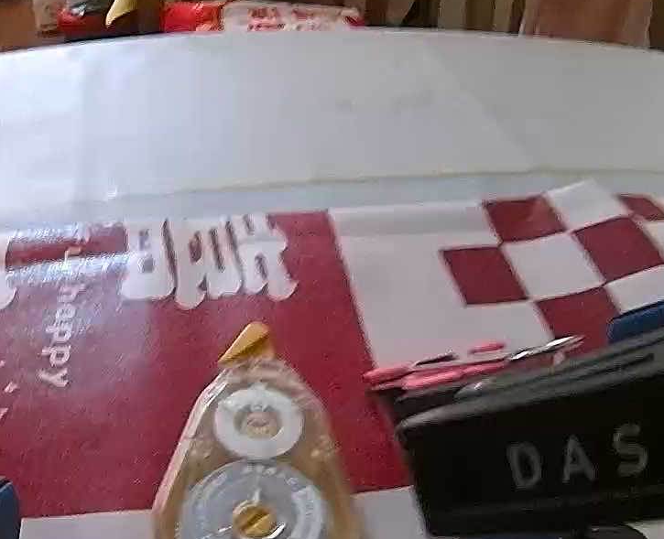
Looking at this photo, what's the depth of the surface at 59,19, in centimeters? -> About 221.3 centimeters from the camera.
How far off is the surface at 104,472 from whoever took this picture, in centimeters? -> Its depth is about 17.8 centimeters.
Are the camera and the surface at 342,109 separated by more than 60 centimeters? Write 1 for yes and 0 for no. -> 0
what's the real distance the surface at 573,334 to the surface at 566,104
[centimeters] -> About 21.0 centimeters.
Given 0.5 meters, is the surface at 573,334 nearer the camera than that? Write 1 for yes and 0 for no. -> 1
